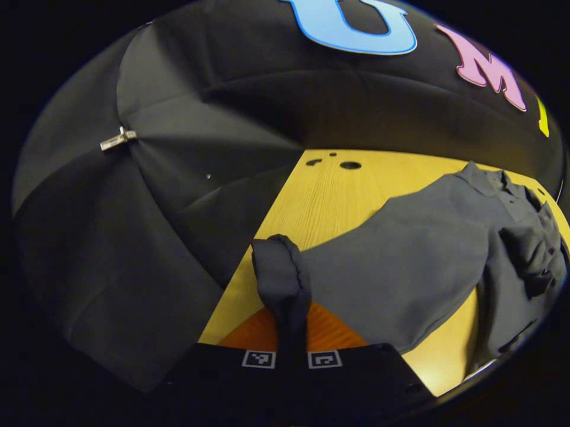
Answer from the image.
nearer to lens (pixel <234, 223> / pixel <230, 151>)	pixel <230, 151>
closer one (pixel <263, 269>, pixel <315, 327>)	pixel <315, 327>
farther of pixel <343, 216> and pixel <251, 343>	pixel <343, 216>
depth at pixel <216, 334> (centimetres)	14.5
